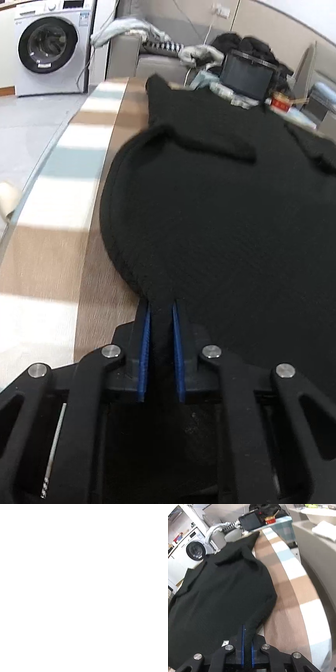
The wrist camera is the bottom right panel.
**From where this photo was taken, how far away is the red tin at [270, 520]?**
36.1 inches

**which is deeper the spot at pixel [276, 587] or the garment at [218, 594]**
the garment at [218, 594]

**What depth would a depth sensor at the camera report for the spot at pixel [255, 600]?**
7.6 inches

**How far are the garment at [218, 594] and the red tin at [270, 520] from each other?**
41.6 inches

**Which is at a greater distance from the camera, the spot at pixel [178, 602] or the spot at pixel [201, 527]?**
the spot at pixel [201, 527]

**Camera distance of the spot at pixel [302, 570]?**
8.0 inches

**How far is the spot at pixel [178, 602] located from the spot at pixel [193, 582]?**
5.1 inches

